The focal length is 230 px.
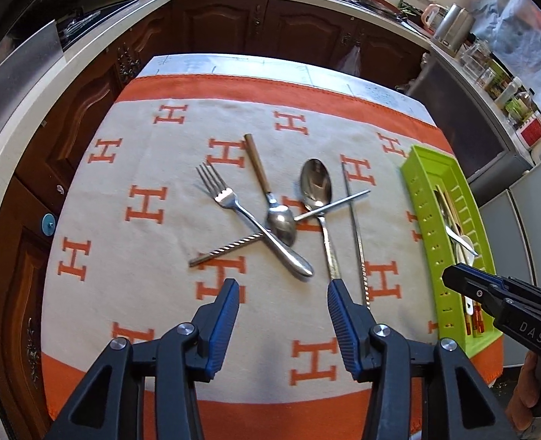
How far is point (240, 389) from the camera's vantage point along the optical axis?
0.553 feet

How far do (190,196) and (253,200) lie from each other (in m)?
0.069

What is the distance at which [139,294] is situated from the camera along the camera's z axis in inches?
7.49

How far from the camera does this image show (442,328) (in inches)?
8.21

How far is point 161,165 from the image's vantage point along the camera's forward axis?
0.254 metres

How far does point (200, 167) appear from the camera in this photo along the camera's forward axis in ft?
0.854

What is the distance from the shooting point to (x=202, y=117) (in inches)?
11.66

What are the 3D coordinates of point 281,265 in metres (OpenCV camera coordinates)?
(0.010, 0.045, 0.226)

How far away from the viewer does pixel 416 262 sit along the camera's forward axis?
0.252 m

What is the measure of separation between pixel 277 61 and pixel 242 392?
54.2cm

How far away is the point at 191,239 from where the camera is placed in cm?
22.3

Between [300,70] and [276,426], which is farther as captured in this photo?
[300,70]

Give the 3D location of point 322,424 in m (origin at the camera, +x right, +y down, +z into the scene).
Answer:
(0.049, 0.199, 0.159)

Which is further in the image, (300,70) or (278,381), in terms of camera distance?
(300,70)

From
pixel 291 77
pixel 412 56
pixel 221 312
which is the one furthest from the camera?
pixel 412 56

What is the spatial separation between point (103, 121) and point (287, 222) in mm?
324

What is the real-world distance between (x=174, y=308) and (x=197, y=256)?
0.056 metres

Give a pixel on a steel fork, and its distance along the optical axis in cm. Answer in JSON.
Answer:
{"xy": [244, 216], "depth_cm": 24.3}
